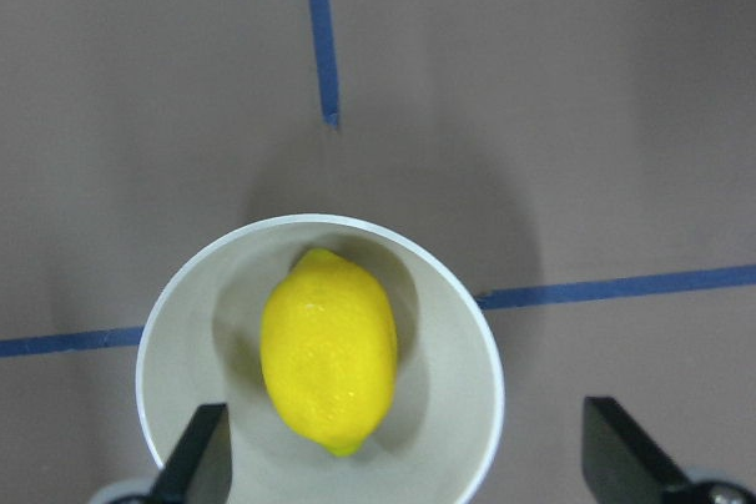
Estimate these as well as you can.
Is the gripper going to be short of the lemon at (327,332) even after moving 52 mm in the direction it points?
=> Yep.
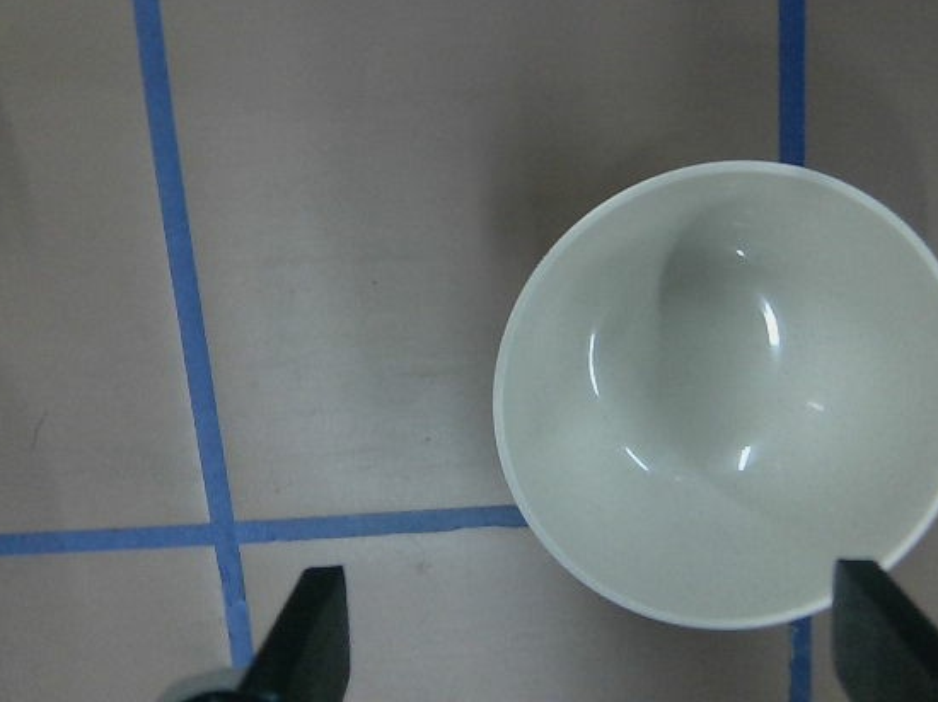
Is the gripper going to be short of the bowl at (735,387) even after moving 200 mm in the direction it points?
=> Nope.
